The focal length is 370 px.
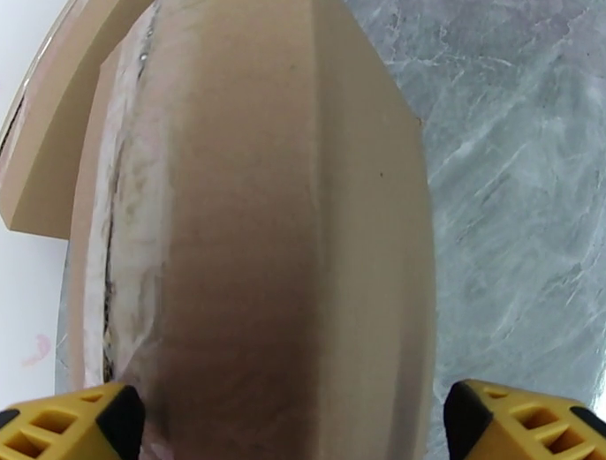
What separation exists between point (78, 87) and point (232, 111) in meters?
0.193

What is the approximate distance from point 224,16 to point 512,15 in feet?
0.812

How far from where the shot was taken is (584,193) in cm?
18.4

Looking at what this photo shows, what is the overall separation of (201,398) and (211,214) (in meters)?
0.049

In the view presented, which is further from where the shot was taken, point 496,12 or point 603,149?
point 496,12

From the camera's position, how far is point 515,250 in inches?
8.02

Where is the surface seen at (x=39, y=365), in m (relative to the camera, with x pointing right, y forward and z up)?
(-0.393, 0.416, -0.205)

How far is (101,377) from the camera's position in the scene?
0.343 feet

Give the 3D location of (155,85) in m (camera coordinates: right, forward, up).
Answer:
(-0.051, 0.114, 0.050)

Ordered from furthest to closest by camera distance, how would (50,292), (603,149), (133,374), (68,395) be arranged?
1. (50,292)
2. (603,149)
3. (133,374)
4. (68,395)

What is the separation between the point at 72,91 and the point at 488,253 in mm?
302

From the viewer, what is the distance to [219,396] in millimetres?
86

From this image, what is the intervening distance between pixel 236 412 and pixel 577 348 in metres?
0.208

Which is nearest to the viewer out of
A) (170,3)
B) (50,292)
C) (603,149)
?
(170,3)

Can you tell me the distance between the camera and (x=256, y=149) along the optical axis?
0.094 m

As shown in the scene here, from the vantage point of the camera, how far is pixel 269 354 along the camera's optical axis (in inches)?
3.30

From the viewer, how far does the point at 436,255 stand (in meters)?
0.229

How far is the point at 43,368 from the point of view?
422 millimetres

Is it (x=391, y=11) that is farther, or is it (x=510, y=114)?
(x=391, y=11)

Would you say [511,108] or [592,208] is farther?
[511,108]

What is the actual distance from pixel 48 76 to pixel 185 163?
0.221m

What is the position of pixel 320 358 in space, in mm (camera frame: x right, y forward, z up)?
(4, 82, -30)

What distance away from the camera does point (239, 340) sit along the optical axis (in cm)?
8.7
